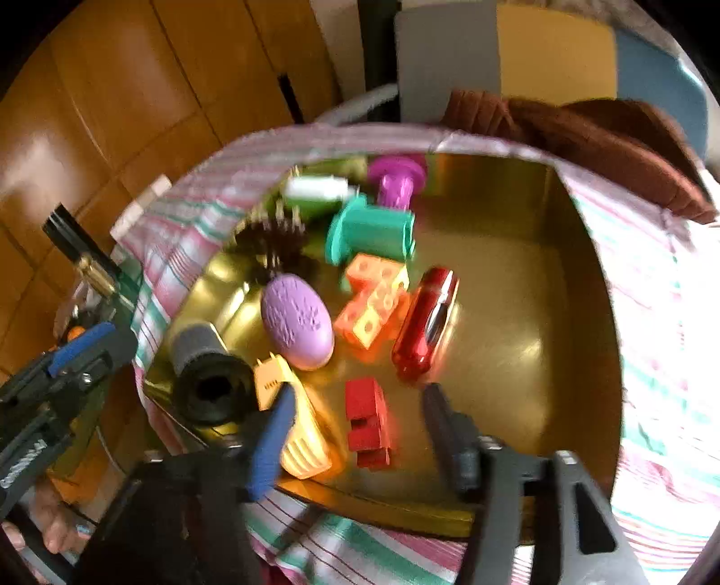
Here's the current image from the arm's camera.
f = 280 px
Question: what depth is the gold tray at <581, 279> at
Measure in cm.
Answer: ~13.7 cm

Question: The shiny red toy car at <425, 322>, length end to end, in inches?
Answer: ~3.0 in

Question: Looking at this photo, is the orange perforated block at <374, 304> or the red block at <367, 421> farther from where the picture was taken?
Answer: the orange perforated block

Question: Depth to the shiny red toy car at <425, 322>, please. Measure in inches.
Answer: ~6.3 in

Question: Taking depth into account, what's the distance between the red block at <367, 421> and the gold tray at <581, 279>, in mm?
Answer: ~163 mm

